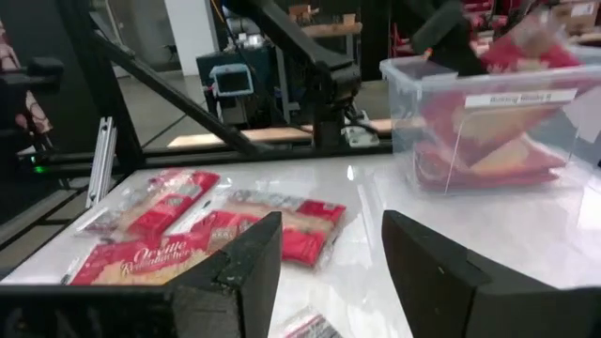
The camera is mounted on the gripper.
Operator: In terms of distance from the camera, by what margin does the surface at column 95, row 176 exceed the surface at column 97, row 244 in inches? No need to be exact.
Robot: ~5 inches
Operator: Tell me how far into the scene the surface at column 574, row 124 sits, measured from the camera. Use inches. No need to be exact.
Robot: ~13 inches
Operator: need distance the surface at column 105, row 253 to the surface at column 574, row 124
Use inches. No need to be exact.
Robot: ~20 inches
